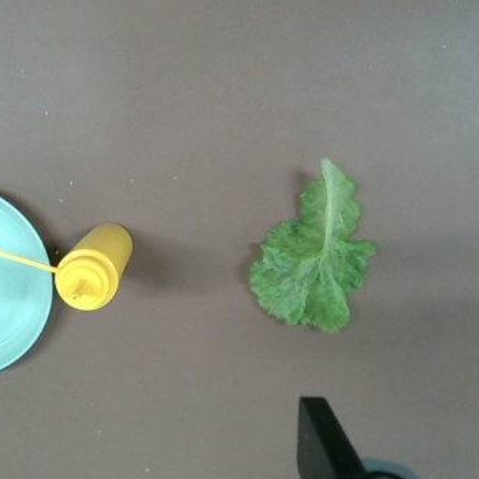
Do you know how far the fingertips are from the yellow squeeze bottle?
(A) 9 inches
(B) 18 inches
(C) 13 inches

(A) 9 inches

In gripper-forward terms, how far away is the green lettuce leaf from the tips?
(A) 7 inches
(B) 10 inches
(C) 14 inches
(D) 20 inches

(C) 14 inches

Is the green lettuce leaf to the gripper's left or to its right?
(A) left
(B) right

(B) right

